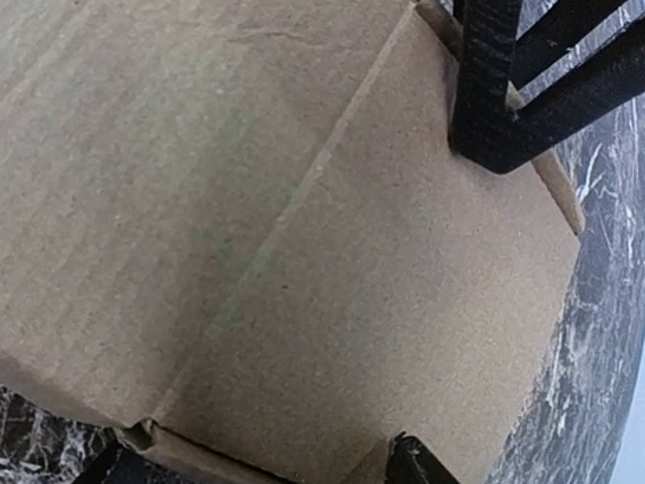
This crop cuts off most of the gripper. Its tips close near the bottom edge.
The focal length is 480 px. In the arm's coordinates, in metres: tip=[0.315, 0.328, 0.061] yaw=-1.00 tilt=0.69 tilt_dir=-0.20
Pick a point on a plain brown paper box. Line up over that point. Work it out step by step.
Plain brown paper box: at (170, 194)
Where the gripper would land: (268, 460)
Gap right in the image ≈ -0.024 m
Gap up in the image ≈ 0.055 m
Image right, in the arm's axes = (cos(yaw), sin(yaw)) = (cos(-1.00), sin(-1.00)) = (0.540, -0.841)
Image up, in the arm's axes = (-sin(yaw), cos(yaw)) = (0.841, 0.540)
Move = gap right × image right + gap up × image up = -0.024 × (0.540, -0.841) + 0.055 × (0.841, 0.540) = (0.033, 0.050) m
Target = tip + move = (0.315, 0.328) + (0.033, 0.050) = (0.348, 0.378) m
Distance to move = √(0.033² + 0.050²) = 0.060 m
Already lined up (within 0.02 m)? 0.060 ≥ 0.02, so no
